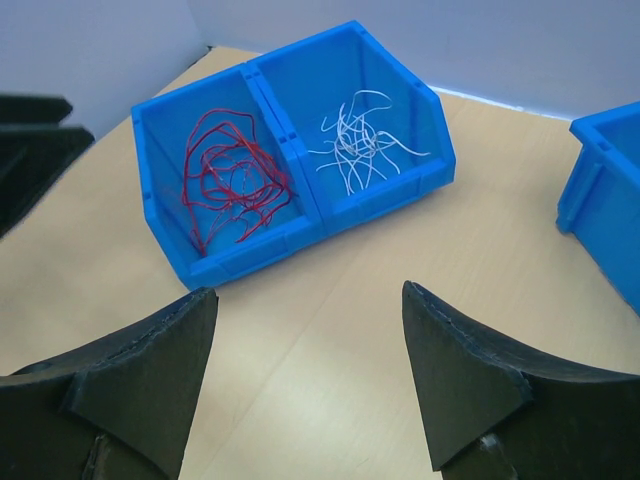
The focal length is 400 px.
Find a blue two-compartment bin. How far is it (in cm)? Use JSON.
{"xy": [385, 200], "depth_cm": 41.1}
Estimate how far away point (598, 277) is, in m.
0.364
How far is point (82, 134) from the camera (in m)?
0.251
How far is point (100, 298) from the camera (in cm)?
45.5
